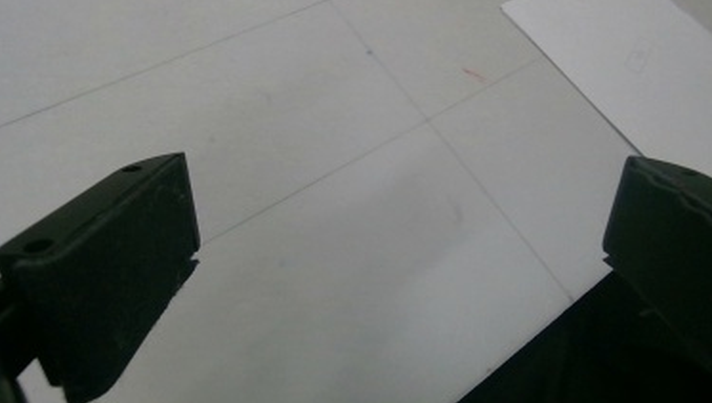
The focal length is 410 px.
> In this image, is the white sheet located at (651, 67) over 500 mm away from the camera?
No.
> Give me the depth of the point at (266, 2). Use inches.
8.9 in.
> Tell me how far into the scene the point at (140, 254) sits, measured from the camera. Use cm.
7.2 cm.
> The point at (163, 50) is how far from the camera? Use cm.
20.6 cm.
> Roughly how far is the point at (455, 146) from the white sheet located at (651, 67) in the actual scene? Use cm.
13.7 cm.
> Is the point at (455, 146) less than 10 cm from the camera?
No.
